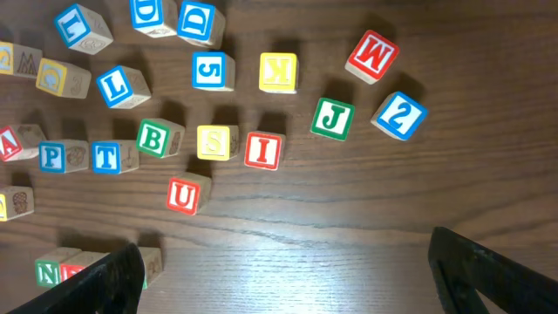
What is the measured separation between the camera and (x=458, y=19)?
23.6cm

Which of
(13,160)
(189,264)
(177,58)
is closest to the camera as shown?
(177,58)

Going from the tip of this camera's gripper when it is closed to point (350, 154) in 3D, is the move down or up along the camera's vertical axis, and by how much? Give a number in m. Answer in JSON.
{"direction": "up", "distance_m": 0.035}

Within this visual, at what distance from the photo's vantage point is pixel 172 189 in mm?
264

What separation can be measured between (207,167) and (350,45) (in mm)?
178

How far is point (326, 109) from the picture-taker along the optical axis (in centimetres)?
23.2

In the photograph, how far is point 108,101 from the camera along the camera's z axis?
26.4 centimetres

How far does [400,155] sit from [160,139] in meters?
0.219

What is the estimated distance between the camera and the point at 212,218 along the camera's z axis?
0.294 m

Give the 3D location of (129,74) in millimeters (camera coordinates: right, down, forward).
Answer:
(-138, -76, 265)

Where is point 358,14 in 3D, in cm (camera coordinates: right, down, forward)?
(7.3, -12.4, 24.8)

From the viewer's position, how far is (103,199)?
0.312 metres

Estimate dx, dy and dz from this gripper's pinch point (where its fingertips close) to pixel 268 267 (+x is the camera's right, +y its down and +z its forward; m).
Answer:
(-0.008, 0.080, 0.196)

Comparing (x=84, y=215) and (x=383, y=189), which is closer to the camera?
(x=383, y=189)

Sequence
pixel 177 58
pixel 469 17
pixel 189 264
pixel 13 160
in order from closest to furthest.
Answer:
pixel 469 17 → pixel 177 58 → pixel 189 264 → pixel 13 160

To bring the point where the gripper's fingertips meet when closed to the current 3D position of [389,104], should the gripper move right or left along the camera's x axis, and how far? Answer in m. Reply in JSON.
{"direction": "right", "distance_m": 0.090}

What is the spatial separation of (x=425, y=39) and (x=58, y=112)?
0.376 metres

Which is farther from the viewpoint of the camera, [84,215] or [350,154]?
[84,215]

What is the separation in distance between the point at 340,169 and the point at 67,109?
29.7cm

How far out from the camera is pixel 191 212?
0.263 meters

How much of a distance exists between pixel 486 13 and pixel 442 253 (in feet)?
0.790

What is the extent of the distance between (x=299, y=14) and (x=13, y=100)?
1.077 ft

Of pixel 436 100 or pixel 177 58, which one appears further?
pixel 177 58

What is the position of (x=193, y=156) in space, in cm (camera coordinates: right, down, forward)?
(-8.5, 0.1, 28.9)

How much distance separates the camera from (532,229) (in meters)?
0.246

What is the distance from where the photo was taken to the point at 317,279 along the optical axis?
283 mm

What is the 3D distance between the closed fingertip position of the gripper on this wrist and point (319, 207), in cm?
18.5
